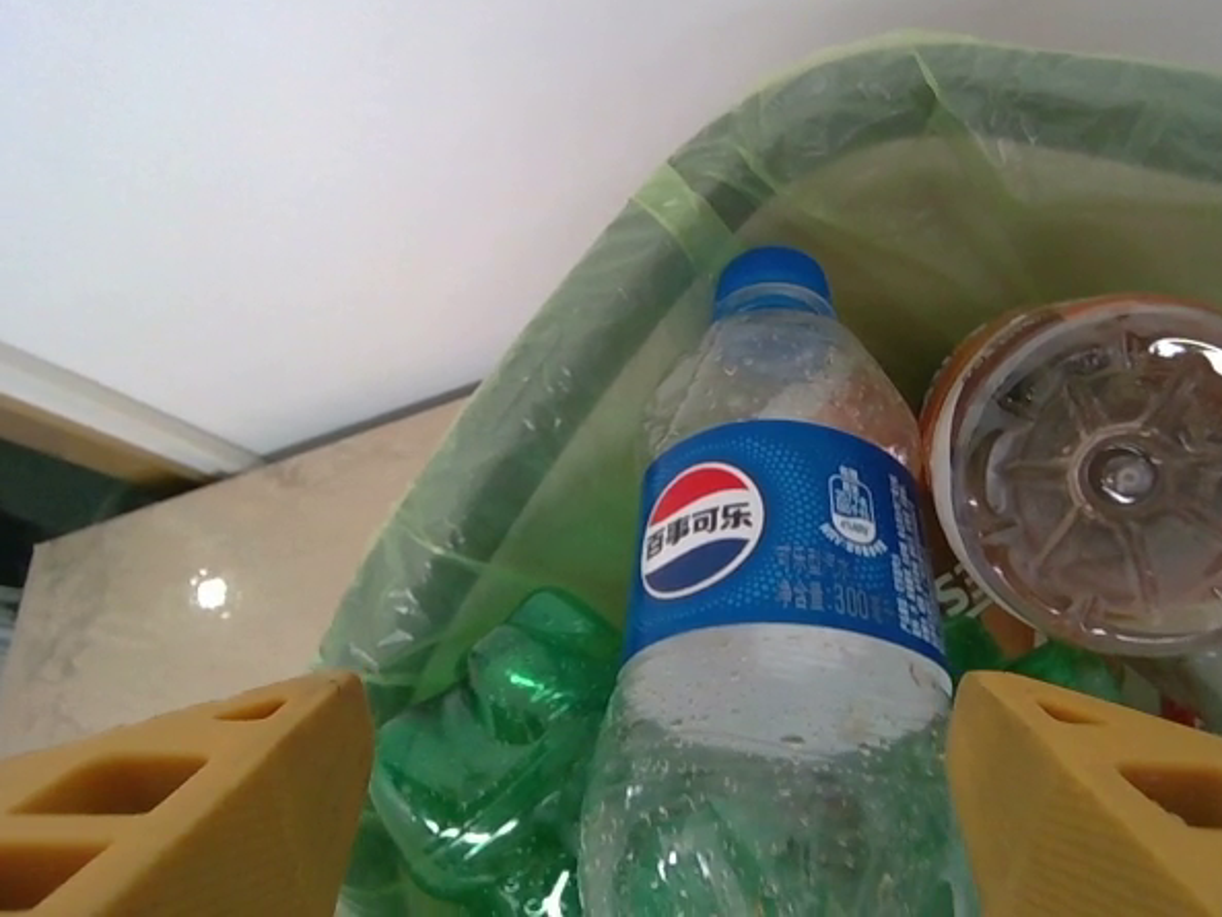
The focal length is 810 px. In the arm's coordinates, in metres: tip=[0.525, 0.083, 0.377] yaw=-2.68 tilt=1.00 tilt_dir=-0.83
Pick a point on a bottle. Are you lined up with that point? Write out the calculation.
Bottle: pixel (767, 773)
Where the gripper would land if it went straight down: (735, 734)
Offset right in the picture ≈ 0.005 m
Offset up in the picture ≈ -0.006 m
Picture right, in the arm's axes = (cos(yaw), sin(yaw)) = (cos(-2.68), sin(-2.68)) = (-0.895, -0.445)
Picture up, in the arm's axes = (-sin(yaw), cos(yaw)) = (0.445, -0.895)
Move = offset right × picture right + offset up × picture up = 0.005 × (-0.895, -0.445) + (-0.006) × (0.445, -0.895) = (-0.007, 0.003) m
Goal = tip + move = (0.525, 0.083) + (-0.007, 0.003) = (0.518, 0.086) m
Length of the move = √((-0.007)² + 0.003²) = 0.008 m
Lined up (within 0.02 m)? 0.008 < 0.02, so yes
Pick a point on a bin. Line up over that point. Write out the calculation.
Bin: pixel (963, 180)
Where the gripper would land if it went straight down: (735, 734)
Offset right in the picture ≈ 0.047 m
Offset up in the picture ≈ 0.128 m
Picture right, in the arm's axes = (cos(yaw), sin(yaw)) = (cos(-2.68), sin(-2.68)) = (-0.895, -0.445)
Picture up, in the arm's axes = (-sin(yaw), cos(yaw)) = (0.445, -0.895)
Move = offset right × picture right + offset up × picture up = 0.047 × (-0.895, -0.445) + 0.128 × (0.445, -0.895) = (0.015, -0.135) m
Goal = tip + move = (0.525, 0.083) + (0.015, -0.135) = (0.540, -0.052) m
Length of the move = √(0.015² + (-0.135)²) = 0.136 m
Lined up before moving (within 0.02 m)? 0.136 ≥ 0.02, so no
